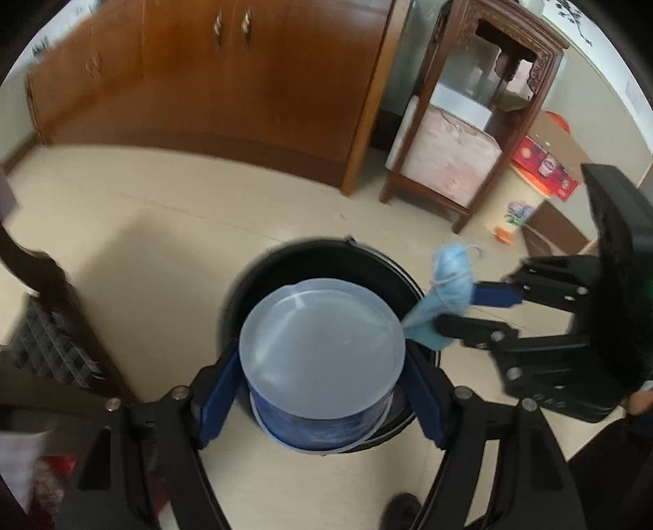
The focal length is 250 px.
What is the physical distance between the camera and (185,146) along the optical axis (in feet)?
2.41

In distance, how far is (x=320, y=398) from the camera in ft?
0.27

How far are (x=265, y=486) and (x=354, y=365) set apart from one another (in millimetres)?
424

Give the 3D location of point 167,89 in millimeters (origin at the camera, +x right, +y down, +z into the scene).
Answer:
(-505, -631, 530)

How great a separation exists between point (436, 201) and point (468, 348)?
443 millimetres

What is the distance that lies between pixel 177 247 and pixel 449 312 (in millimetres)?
610

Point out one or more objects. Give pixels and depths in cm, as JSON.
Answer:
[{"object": "blue plastic cup", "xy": [323, 351], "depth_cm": 9.9}, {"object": "dark wooden stand", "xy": [469, 122], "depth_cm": 57.1}, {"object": "long wooden cabinet", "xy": [212, 82], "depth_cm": 51.0}, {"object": "black round trash bin", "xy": [327, 253], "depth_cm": 31.9}]

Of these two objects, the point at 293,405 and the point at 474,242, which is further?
the point at 474,242

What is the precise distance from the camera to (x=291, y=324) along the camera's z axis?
0.356ft

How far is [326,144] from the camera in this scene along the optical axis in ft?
2.06

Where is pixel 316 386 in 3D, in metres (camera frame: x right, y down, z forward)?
(-0.001, 0.040, 0.087)

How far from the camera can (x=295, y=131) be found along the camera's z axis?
2.017ft

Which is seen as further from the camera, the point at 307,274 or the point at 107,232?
the point at 107,232

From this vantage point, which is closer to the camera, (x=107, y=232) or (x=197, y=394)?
(x=197, y=394)

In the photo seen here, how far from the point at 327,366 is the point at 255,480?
418mm

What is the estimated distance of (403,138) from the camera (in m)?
0.58

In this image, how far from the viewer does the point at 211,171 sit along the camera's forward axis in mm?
729

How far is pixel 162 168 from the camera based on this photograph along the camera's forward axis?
716mm
